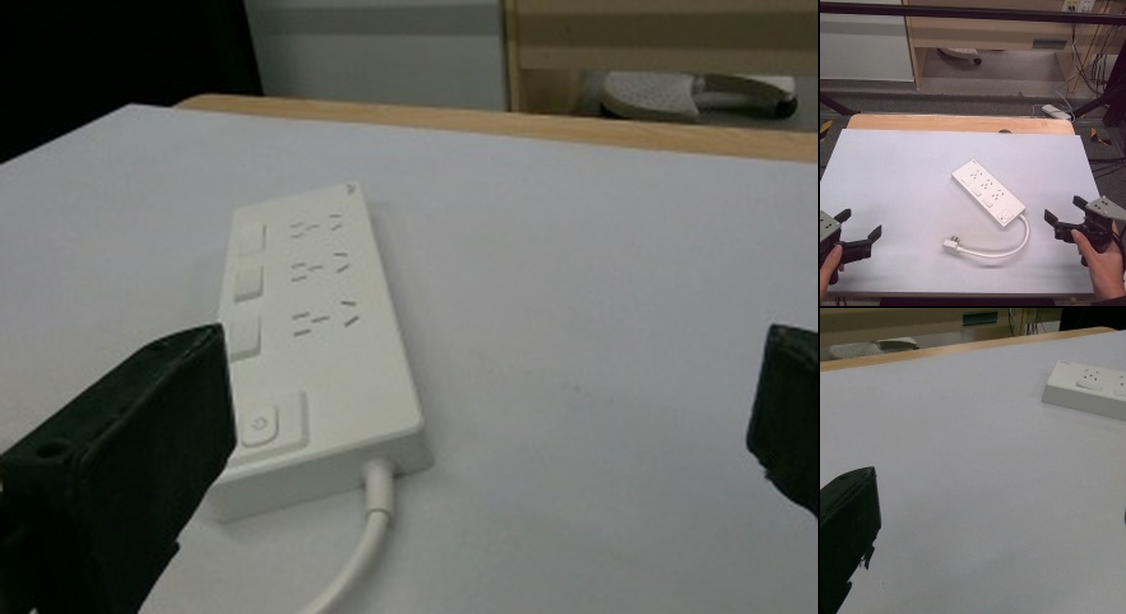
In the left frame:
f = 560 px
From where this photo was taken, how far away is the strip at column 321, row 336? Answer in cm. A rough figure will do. That's 25 cm.
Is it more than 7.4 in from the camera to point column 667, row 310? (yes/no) Yes
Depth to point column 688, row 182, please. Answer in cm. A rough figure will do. It's 35 cm away.
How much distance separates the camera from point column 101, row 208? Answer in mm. The depth is 461 mm.
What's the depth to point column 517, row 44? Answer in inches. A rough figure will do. About 57 in.
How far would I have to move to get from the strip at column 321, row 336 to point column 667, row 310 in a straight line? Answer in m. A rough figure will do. My estimate is 0.17 m.
